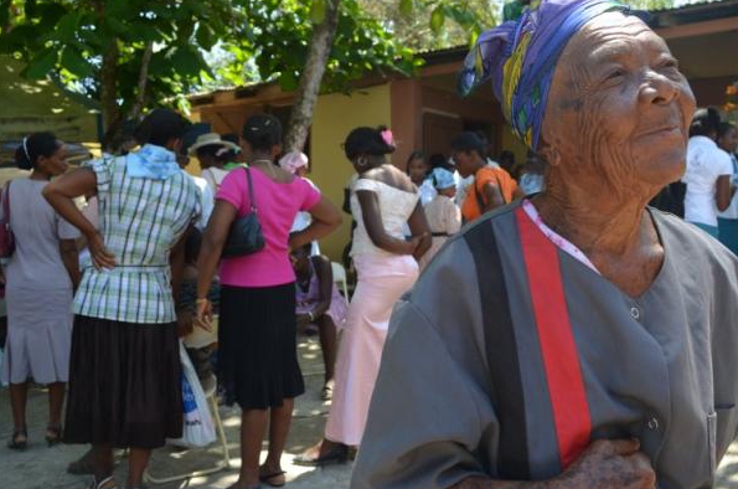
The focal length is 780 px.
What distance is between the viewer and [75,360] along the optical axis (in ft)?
12.8

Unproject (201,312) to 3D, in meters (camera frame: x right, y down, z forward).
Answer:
(-0.85, 0.34, 4.00)

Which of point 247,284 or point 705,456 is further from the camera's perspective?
point 247,284

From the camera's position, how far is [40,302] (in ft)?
16.5

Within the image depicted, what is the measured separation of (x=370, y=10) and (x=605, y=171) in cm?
2043

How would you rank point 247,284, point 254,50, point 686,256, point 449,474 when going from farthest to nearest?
point 254,50 → point 247,284 → point 686,256 → point 449,474

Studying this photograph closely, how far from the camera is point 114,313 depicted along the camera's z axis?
3.82m

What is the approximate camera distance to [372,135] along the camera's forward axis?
4602 mm

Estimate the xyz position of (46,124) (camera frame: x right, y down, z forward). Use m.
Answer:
(-3.45, -1.28, 8.46)

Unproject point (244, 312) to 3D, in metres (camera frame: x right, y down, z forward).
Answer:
(-0.63, 0.34, 3.99)

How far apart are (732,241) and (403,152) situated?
15.7 ft

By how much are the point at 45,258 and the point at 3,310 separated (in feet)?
3.73

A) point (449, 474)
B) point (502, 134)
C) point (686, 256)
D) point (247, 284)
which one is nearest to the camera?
point (449, 474)

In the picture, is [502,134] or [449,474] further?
[502,134]

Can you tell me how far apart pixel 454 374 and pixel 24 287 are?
4.44m

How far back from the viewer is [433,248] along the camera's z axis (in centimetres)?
666

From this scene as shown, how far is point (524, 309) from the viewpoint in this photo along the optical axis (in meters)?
1.24

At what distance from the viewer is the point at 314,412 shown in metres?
5.58

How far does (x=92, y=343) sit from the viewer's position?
12.6 ft

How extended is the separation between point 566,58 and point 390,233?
3233 millimetres

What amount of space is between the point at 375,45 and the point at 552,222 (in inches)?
289

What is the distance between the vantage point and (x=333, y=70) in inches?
330

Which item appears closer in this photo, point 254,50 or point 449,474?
point 449,474
